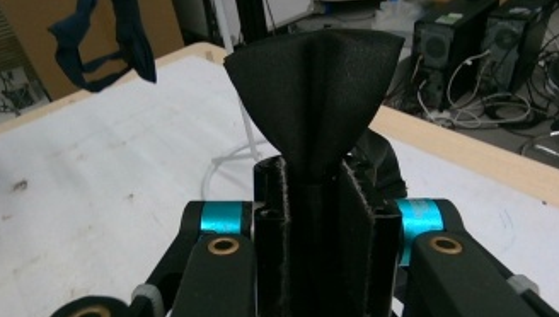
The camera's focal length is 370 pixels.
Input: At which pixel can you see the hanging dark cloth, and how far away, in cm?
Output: (126,31), 30 centimeters
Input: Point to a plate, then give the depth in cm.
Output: No plate visible
